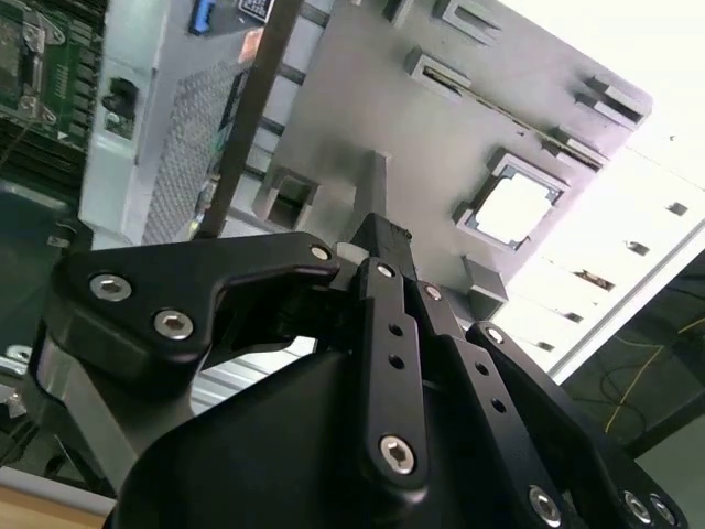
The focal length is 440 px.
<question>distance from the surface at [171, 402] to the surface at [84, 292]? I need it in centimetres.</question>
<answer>Approximately 2.3 centimetres.</answer>
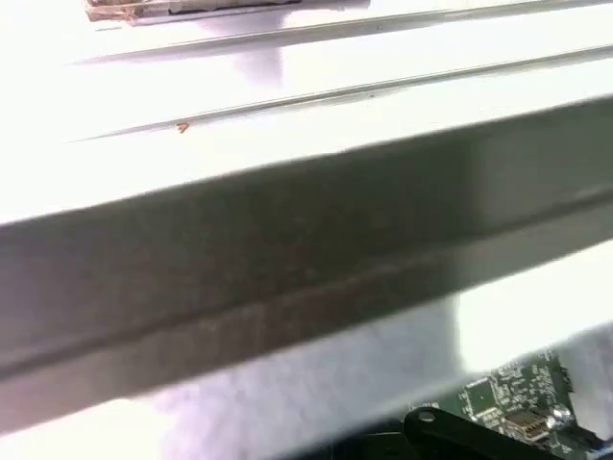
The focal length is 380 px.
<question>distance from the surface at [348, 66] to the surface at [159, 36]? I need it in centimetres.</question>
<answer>Approximately 10.6 centimetres.</answer>
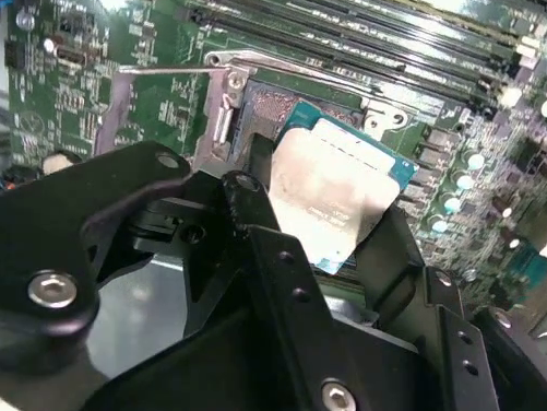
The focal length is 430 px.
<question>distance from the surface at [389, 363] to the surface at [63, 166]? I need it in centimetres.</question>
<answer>Approximately 20.7 centimetres.</answer>
